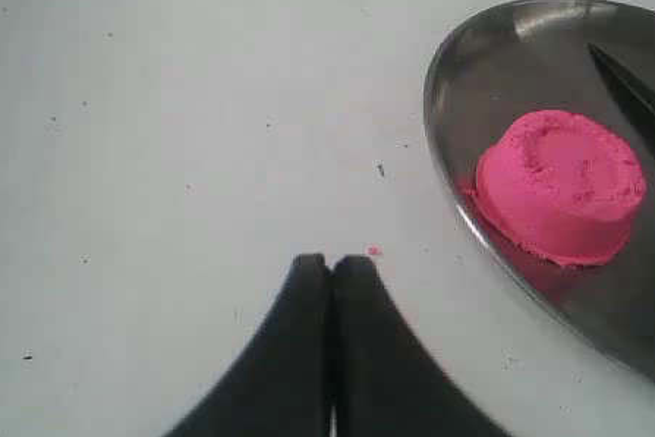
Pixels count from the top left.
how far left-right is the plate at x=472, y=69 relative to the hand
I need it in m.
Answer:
Close to 0.079m to the right.
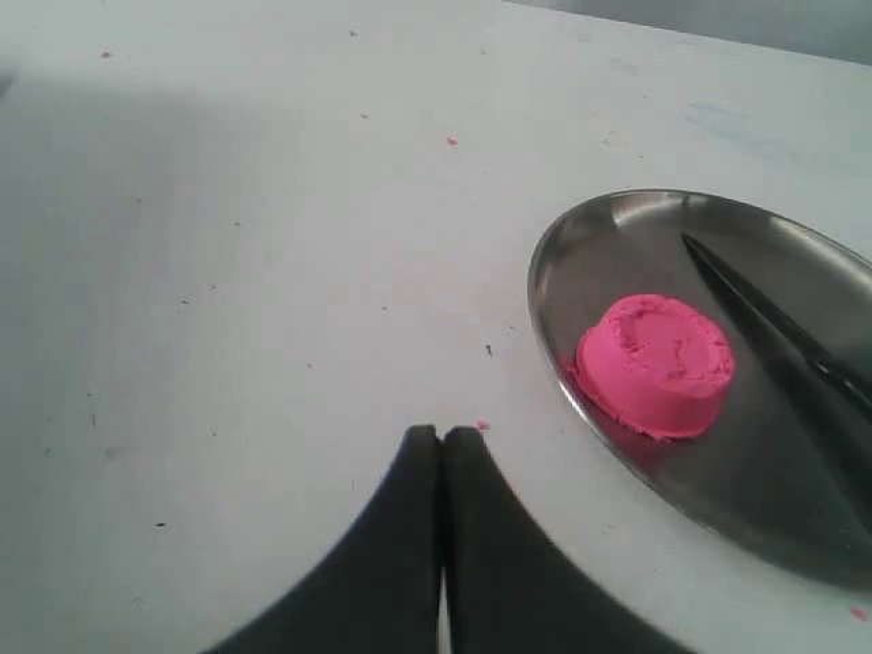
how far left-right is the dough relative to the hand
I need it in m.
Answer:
Close to 0.098m to the right.
